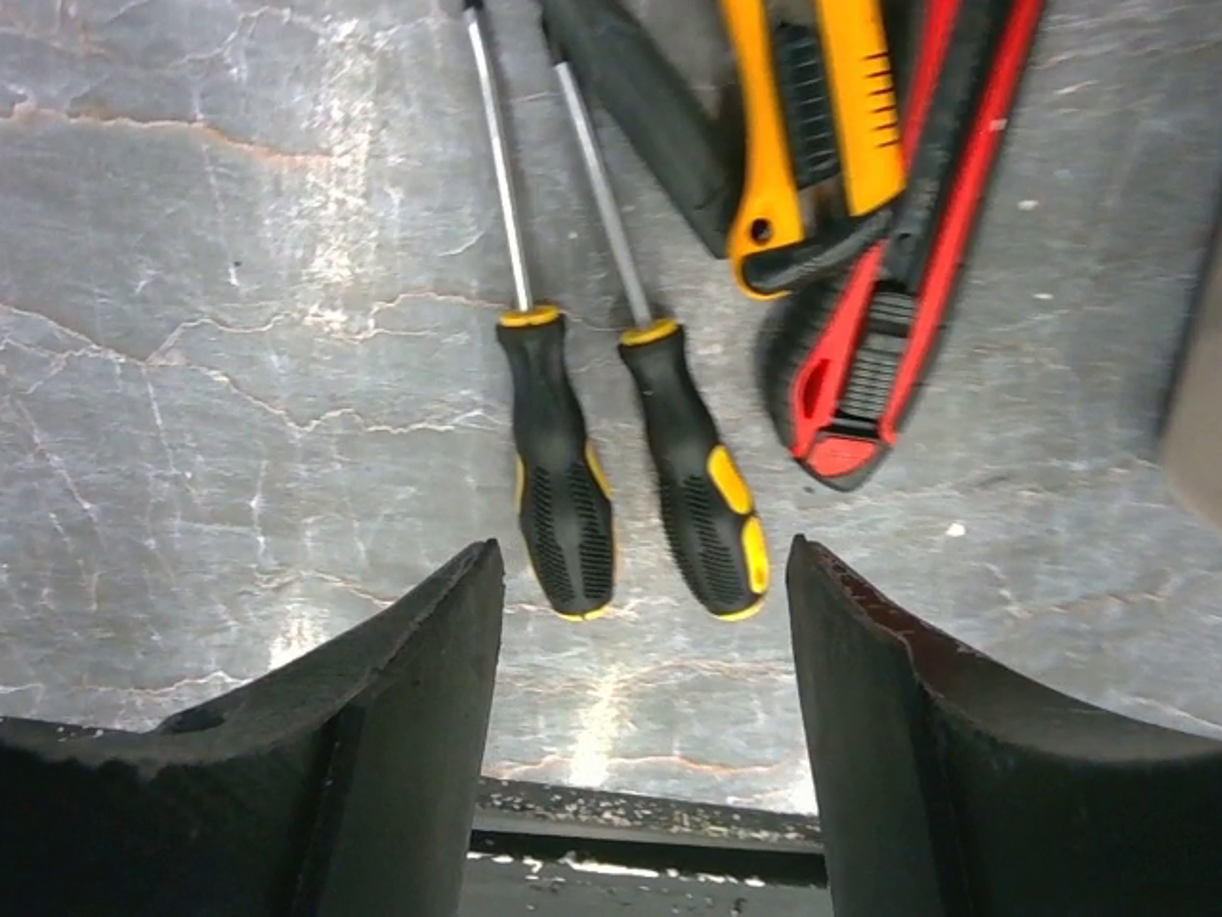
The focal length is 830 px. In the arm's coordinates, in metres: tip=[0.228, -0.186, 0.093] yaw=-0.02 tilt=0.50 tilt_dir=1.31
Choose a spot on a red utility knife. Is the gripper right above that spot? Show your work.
Red utility knife: at (865, 323)
Spot straight below the gripper: (609, 414)
Offset right in the picture ~ 0.061 m
Offset up in the picture ~ 0.028 m
Picture right, in the arm's axes = (cos(yaw), sin(yaw)) = (cos(-0.02), sin(-0.02)) = (1.000, -0.020)
Picture up, in the arm's axes = (-sin(yaw), cos(yaw)) = (0.020, 1.000)
Move = offset right * picture right + offset up * picture up = 0.061 * (1.000, -0.020) + 0.028 * (0.020, 1.000) = (0.062, 0.027) m
Goal = tip + move = (0.228, -0.186) + (0.062, 0.027) = (0.290, -0.159) m
Distance to move = sqrt(0.062**2 + 0.027**2) = 0.068 m
Lined up (within 0.02 m)? 0.068 >= 0.02, so no
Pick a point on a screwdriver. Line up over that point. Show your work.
Screwdriver: at (562, 488)
Spot straight below the gripper: (609, 414)
Offset right in the picture ~ -0.014 m
Offset up in the picture ~ -0.011 m
Picture right, in the arm's axes = (cos(yaw), sin(yaw)) = (cos(-0.02), sin(-0.02)) = (1.000, -0.020)
Picture up, in the arm's axes = (-sin(yaw), cos(yaw)) = (0.020, 1.000)
Move = offset right * picture right + offset up * picture up = -0.014 * (1.000, -0.020) + (-0.011) * (0.020, 1.000) = (-0.014, -0.011) m
Goal = tip + move = (0.228, -0.186) + (-0.014, -0.011) = (0.214, -0.197) m
Distance to move = sqrt((-0.014)**2 + (-0.011)**2) = 0.018 m
Lined up before moving (within 0.02 m)? 0.018 < 0.02, so yes
